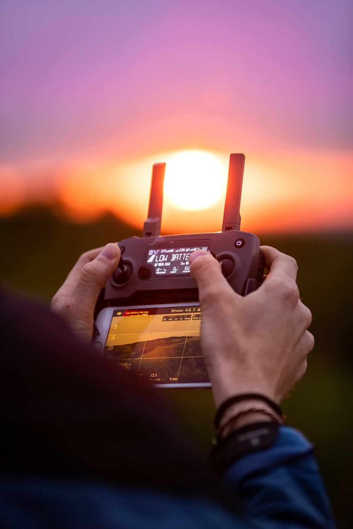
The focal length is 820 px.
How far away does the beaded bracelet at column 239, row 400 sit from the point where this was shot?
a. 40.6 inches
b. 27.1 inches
b.

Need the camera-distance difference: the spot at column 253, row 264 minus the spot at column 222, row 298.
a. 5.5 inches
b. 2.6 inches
a.

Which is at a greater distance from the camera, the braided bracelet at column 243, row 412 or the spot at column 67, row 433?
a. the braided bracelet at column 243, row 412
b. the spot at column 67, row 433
a.

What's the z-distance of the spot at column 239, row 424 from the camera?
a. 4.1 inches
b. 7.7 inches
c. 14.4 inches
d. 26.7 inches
d.

